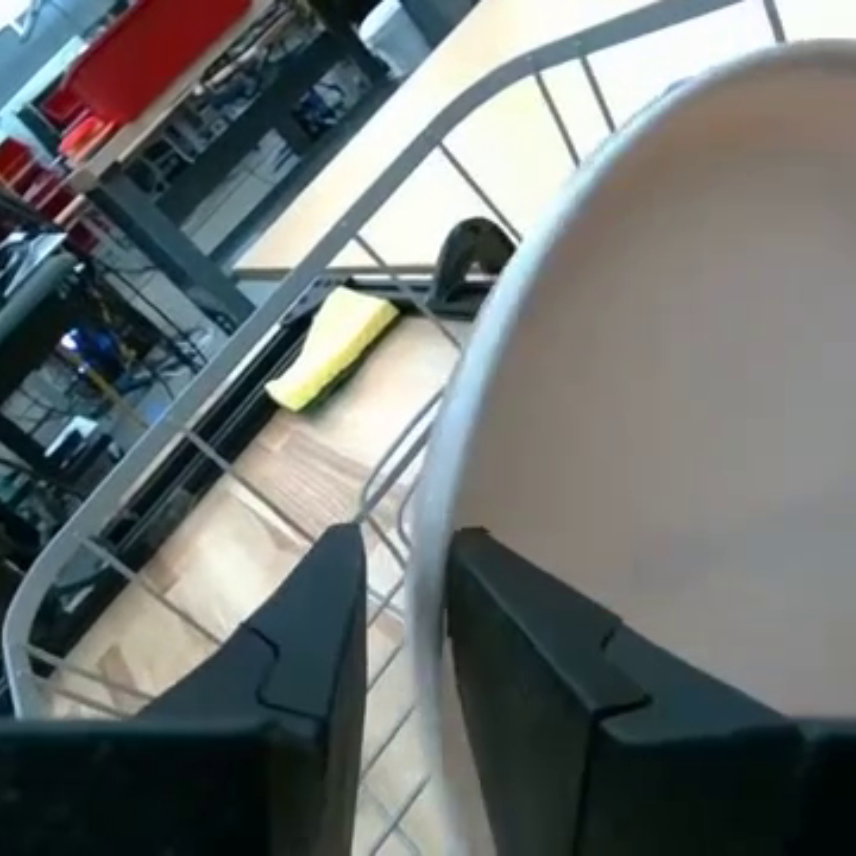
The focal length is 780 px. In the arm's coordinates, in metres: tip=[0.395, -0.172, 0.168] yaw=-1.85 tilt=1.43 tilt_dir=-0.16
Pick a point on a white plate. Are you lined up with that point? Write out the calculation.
White plate: pixel (757, 407)
Where the gripper would land if it went straight down: below the image
Gap right in the image ≈ 0.055 m
Gap up in the image ≈ 0.051 m
Image right, in the arm's axes = (cos(yaw), sin(yaw)) = (cos(-1.85), sin(-1.85)) = (-0.276, -0.961)
Image up, in the arm's axes = (-sin(yaw), cos(yaw)) = (0.961, -0.276)
Move = gap right × image right + gap up × image up = 0.055 × (-0.276, -0.961) + 0.051 × (0.961, -0.276) = (0.034, -0.067) m
New position = tip + move = (0.395, -0.172) + (0.034, -0.067) = (0.429, -0.239) m
Distance to move = √(0.034² + (-0.067)²) = 0.075 m
Lined up (within 0.02 m)? 0.075 ≥ 0.02, so no
